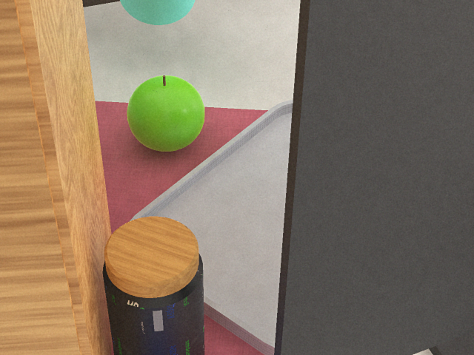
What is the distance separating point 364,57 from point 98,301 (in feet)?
0.94

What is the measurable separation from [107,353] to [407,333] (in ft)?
0.71

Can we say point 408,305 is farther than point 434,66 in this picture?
Yes

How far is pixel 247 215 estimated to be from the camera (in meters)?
0.77

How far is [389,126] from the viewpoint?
413 mm

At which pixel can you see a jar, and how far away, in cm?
(155, 288), 54.3 cm

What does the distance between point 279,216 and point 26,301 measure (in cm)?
34.5

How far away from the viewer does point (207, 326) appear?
687mm

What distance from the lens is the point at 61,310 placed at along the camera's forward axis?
0.47 m

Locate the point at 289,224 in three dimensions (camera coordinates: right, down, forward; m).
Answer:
(0.026, 0.023, 0.434)

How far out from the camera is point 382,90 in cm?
39.5

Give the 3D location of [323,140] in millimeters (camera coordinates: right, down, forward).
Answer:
(40, -17, 400)

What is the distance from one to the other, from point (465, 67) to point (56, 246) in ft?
0.71

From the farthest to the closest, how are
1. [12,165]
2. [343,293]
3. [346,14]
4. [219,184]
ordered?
[219,184]
[343,293]
[12,165]
[346,14]

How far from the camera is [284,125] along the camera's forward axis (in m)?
0.86

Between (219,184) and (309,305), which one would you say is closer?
(309,305)

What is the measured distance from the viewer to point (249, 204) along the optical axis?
0.78 meters

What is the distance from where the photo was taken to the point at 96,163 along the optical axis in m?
0.63
